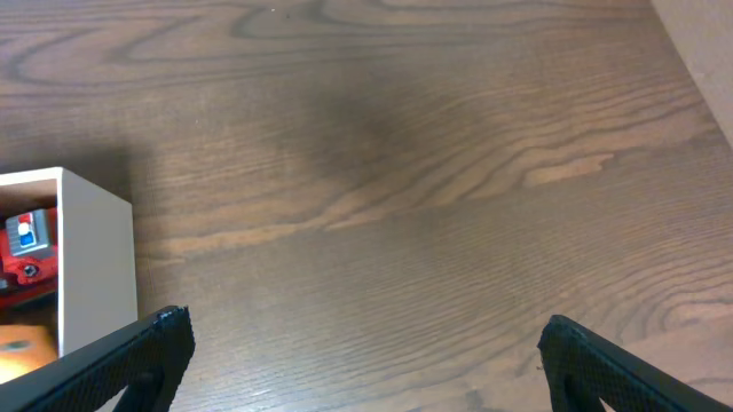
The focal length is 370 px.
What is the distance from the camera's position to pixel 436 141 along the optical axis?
1.365 feet

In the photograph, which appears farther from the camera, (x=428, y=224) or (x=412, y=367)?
(x=428, y=224)

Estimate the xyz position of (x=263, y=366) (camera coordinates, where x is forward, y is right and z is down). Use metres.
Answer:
(0.339, -0.091, 0.149)

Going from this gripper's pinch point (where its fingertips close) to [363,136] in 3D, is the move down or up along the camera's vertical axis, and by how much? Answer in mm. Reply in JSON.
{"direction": "up", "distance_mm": 110}

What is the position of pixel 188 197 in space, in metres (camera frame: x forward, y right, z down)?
(0.377, -0.178, -0.007)

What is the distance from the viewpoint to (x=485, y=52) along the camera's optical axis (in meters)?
0.456

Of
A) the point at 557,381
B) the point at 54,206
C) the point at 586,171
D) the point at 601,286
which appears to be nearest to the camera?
the point at 557,381

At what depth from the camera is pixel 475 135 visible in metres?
0.422

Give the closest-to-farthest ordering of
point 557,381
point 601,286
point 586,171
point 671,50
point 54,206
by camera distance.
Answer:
point 557,381, point 54,206, point 601,286, point 586,171, point 671,50

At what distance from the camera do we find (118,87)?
40.4 cm

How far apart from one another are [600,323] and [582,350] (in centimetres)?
36.4

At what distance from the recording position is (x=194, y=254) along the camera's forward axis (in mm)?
362

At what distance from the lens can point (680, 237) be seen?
0.406m

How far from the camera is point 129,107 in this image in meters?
0.399

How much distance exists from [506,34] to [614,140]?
0.183 meters

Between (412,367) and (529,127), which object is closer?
(412,367)

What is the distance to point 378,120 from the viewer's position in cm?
41.8

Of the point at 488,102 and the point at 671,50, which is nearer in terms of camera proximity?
the point at 488,102

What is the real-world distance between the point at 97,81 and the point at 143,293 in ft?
0.793

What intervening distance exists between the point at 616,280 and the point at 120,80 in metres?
0.577

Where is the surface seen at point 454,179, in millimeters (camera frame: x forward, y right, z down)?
(405, 99, -28)

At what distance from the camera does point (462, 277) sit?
0.375 meters

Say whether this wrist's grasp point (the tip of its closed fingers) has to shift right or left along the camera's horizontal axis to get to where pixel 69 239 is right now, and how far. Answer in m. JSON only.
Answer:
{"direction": "left", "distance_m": 0.213}

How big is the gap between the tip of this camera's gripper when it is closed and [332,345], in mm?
273

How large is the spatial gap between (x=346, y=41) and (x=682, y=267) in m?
0.452

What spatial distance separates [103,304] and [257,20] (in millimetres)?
346

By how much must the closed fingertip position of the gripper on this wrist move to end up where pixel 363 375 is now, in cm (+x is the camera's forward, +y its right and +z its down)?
(24.8, 0.1, 12.4)
